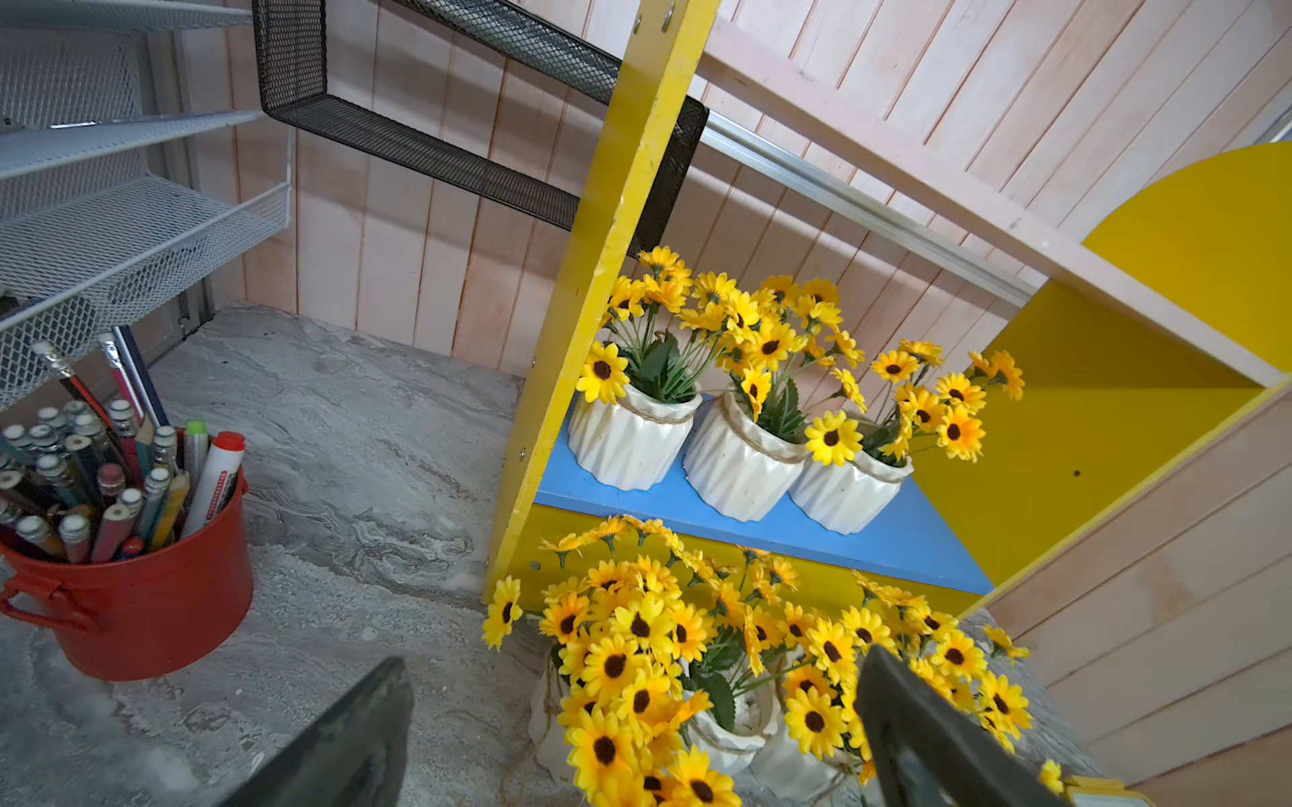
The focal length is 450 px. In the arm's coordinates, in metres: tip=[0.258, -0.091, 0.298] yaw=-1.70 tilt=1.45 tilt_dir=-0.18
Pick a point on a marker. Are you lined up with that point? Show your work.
Marker: at (217, 481)
Spot straight below the gripper: below the image
Gap right in the image ≈ -0.197 m
Gap up in the image ≈ 0.150 m
Image right, in the arm's axes = (cos(yaw), sin(yaw)) = (cos(-1.70), sin(-1.70)) = (-0.129, -0.992)
Image up, in the arm's axes = (-sin(yaw), cos(yaw)) = (0.992, -0.129)
Move = gap right × image right + gap up × image up = -0.197 × (-0.129, -0.992) + 0.150 × (0.992, -0.129) = (0.174, 0.176) m
Target = tip + move = (0.258, -0.091) + (0.174, 0.176) = (0.432, 0.085) m
Length of the move = √(0.174² + 0.176²) = 0.247 m
Lined up (within 0.02 m)? 0.247 ≥ 0.02, so no
